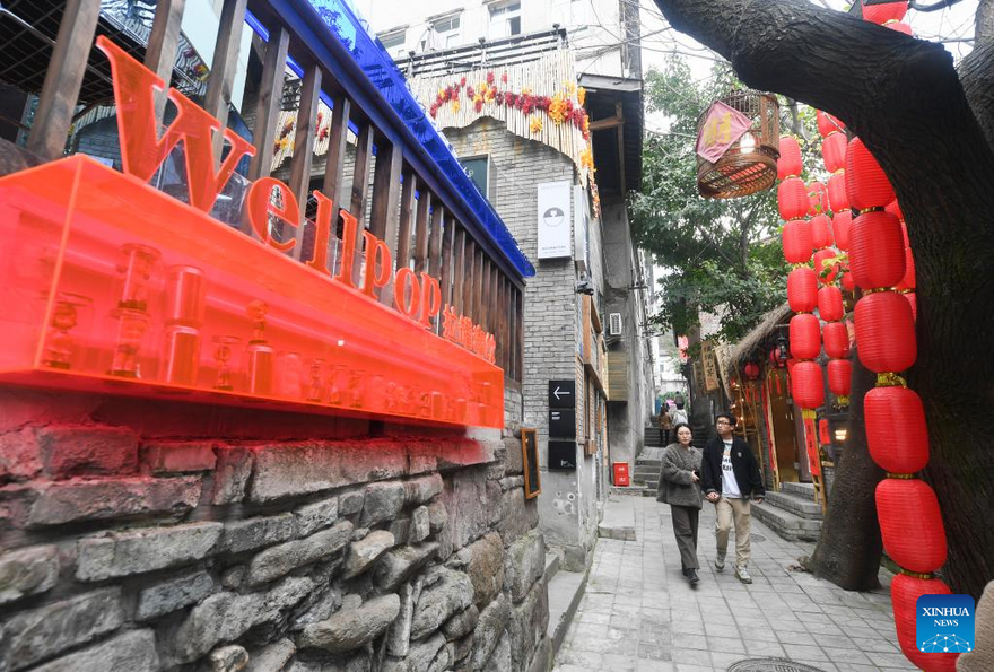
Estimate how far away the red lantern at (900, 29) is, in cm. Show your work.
Edges: (884, 24), (913, 34)
Actual size ~ 26.8 cm
Size in the image = sqrt((913 - 884)**2 + (34 - 24)**2) = 31 px
Focal length ~ 480 px
Distance from the camera = focal length * actual size / size in the image = 480 * 26.8 / 31 = 415.0 cm
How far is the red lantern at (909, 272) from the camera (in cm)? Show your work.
Edges: (910, 248), (901, 291)
Actual size ~ 33.9 cm
Size in the image = sqrt((910 - 901)**2 + (291 - 248)**2) = 44 px
Distance from the camera = focal length * actual size / size in the image = 480 * 33.9 / 44 = 369.8 cm
